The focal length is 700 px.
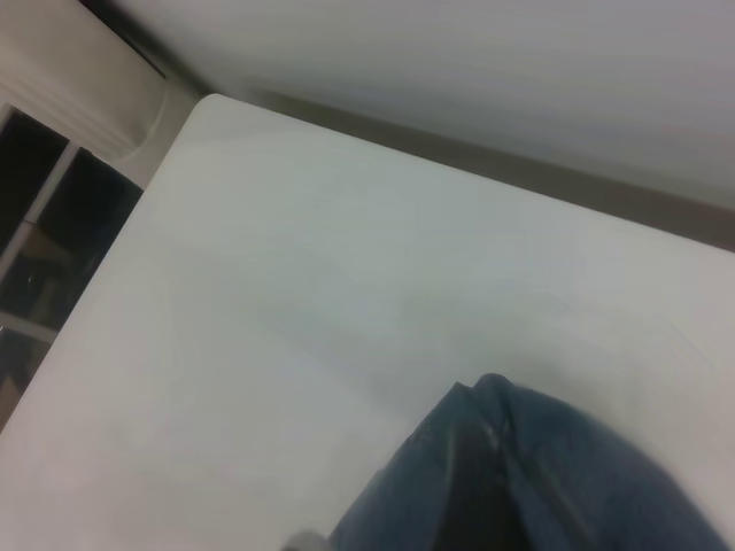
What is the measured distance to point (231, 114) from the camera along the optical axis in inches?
32.57

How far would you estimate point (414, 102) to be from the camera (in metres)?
0.68

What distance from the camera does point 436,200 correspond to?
613 millimetres

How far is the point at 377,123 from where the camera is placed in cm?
79.0

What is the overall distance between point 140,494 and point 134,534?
3.6 cm

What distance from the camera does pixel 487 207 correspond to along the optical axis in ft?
1.91

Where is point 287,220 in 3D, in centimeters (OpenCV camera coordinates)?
(-7.4, -6.2, 70.4)

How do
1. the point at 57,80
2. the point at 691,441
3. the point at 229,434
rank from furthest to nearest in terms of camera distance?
1. the point at 57,80
2. the point at 229,434
3. the point at 691,441

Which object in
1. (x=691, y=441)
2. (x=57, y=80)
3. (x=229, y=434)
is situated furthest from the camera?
(x=57, y=80)

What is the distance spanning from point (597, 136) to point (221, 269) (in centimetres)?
39.0

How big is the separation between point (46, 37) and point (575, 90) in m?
0.65

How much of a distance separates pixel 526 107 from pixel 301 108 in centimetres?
40.0

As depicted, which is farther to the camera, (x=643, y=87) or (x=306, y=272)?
(x=306, y=272)

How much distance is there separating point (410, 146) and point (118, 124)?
437 millimetres

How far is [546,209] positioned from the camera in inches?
21.75

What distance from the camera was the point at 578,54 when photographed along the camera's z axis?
462mm

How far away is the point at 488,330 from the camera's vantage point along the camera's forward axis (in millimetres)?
536

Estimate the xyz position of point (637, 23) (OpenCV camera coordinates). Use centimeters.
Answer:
(15.8, -14.8, 40.4)

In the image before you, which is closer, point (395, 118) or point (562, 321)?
point (562, 321)

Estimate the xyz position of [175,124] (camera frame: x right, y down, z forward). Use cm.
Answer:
(-28.2, -23.9, 106.3)

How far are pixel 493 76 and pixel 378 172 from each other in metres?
0.15

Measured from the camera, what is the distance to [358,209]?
65.9 cm
